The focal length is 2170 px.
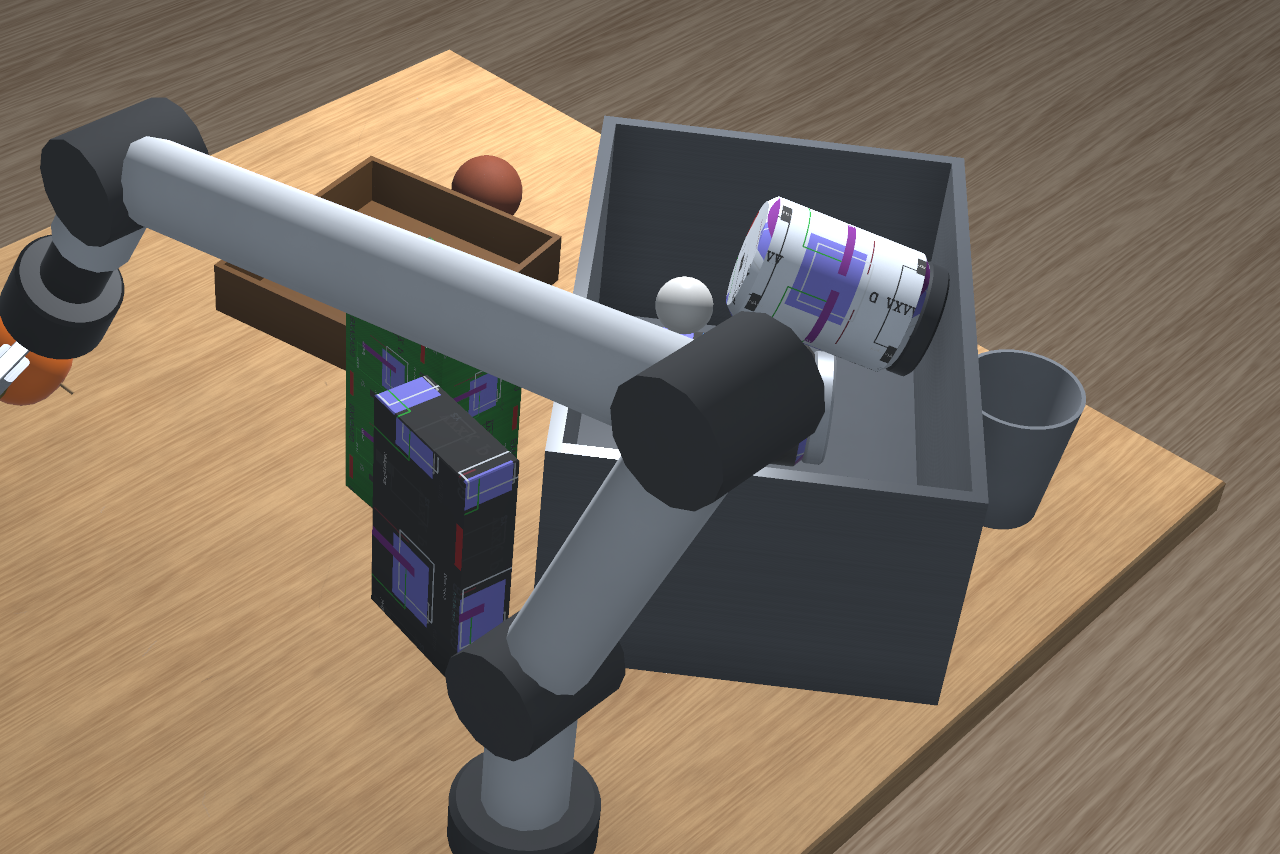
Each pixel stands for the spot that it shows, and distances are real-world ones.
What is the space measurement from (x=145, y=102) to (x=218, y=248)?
0.142 m

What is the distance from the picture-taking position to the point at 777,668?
1362 millimetres

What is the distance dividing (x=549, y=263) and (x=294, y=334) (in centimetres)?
20.7

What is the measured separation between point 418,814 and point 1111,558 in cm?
52.6

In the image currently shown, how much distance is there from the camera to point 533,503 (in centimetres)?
148.6

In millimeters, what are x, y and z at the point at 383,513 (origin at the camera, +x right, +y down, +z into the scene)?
(-158, 53, 1341)

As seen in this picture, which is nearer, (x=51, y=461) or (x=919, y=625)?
(x=919, y=625)

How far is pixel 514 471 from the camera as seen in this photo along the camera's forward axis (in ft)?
4.140

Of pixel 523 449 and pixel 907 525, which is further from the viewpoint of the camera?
pixel 523 449

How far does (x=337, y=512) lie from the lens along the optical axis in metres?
1.462

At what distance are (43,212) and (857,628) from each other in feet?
5.988

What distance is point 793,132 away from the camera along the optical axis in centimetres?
318.5

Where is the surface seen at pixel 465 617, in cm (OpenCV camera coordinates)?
(-10.5, 11.5, 131.1)

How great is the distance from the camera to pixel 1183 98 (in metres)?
3.367

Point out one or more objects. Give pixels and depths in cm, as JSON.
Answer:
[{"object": "box", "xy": [440, 520], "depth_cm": 128.1}]

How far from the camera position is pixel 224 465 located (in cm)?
148.8

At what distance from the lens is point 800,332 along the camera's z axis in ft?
4.849

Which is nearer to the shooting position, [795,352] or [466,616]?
[795,352]
